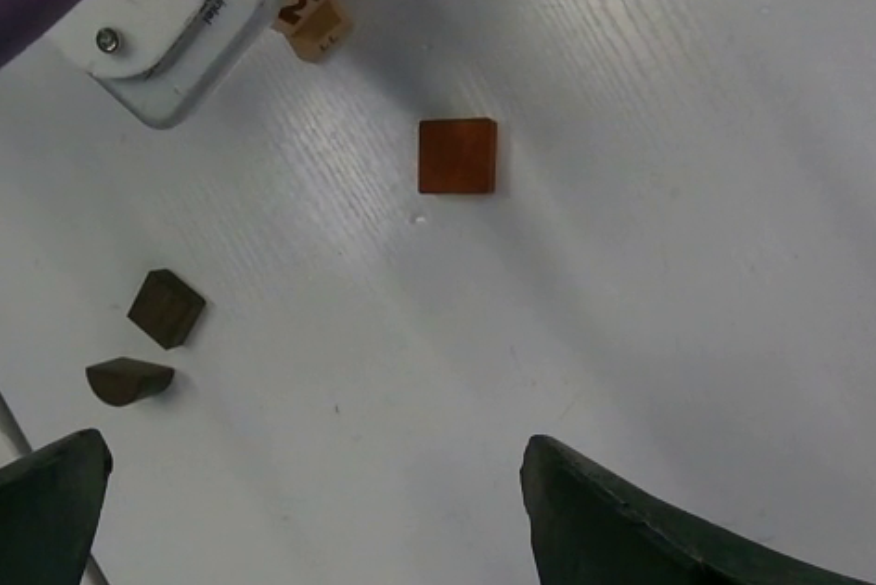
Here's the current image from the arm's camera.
**Which direction, left or right, do you sweep the reddish-brown square wooden block near (455,155) to get it farther from the gripper, as the camera sees it?**
right

**Should a planner that only sees the right half of the picture be able to grasp the small dark brown wooden cube near (164,307)?**
no

**If something is placed just left of the reddish-brown square wooden block near (455,155) in the picture, is it on the side of the reddish-brown square wooden block near (455,155) that faces the small dark brown wooden cube near (164,307)?**
yes

